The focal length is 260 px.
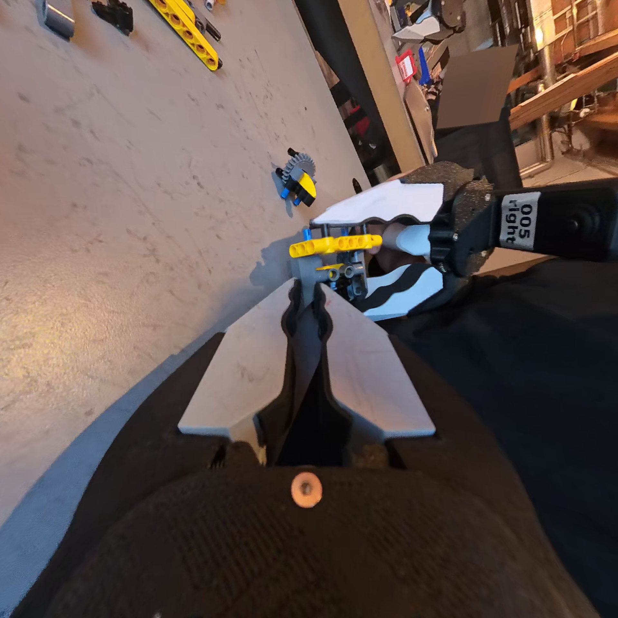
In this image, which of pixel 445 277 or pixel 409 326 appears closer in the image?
pixel 445 277

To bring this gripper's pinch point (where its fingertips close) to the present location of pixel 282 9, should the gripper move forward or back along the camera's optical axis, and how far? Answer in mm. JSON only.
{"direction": "forward", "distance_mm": 148}

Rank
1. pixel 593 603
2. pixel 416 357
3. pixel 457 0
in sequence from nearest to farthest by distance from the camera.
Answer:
pixel 416 357 < pixel 593 603 < pixel 457 0

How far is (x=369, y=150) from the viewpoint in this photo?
1.430ft

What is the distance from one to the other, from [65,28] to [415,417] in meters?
0.187

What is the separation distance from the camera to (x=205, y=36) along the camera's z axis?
0.176m

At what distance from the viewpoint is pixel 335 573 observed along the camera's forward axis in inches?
1.59

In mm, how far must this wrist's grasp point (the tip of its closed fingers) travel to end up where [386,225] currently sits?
119

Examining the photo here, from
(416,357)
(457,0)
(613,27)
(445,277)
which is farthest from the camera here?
(613,27)

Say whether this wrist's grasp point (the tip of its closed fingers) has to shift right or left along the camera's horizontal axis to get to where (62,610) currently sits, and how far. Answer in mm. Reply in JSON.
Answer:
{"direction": "left", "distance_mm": 35}

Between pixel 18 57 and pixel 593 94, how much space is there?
7.103 meters

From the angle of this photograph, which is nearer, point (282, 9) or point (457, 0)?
point (282, 9)

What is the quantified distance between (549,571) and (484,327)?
0.751 ft

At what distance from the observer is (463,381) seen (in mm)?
209

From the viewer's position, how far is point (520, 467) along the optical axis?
0.530ft

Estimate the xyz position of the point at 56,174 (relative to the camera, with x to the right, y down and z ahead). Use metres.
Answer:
(-0.089, -0.048, 0.091)

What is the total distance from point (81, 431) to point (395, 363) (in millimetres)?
101

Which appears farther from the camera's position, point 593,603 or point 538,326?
point 538,326

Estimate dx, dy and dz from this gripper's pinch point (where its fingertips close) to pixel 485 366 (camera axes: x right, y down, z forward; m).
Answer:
(0.143, 0.062, 0.058)

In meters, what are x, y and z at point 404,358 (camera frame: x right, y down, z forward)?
(0.031, 0.016, 0.085)

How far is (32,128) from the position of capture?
0.089m

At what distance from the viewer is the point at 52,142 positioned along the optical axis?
0.304ft

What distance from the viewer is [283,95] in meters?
0.249

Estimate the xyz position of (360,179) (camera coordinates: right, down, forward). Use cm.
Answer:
(7.6, -19.3, 38.6)

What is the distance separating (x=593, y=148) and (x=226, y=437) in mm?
7097

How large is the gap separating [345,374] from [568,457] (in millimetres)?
178

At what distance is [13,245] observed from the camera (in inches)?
3.09
